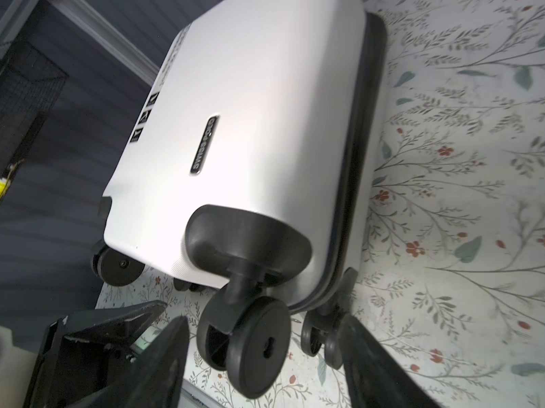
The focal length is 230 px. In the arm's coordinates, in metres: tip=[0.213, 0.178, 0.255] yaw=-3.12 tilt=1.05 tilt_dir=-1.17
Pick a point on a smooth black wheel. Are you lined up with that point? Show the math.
Smooth black wheel: at (212, 340)
Where the gripper would land if lowered vertically: (370, 323)
Error right in the image ≈ -0.063 m
Error up in the image ≈ -0.008 m
Image right, in the arm's axes = (cos(yaw), sin(yaw)) = (cos(-3.12), sin(-3.12)) = (-1.000, -0.022)
Image up, in the arm's axes = (-sin(yaw), cos(yaw)) = (0.022, -1.000)
Move = error right · image right + error up · image up = -0.063 · (-1.000, -0.022) + (-0.008) · (0.022, -1.000) = (0.063, 0.009) m
New position = tip + move = (0.213, 0.178) + (0.063, 0.009) = (0.276, 0.187) m
Distance to move = √(0.063² + 0.009²) = 0.064 m
Lined up (within 0.02 m)? 0.064 ≥ 0.02, so no
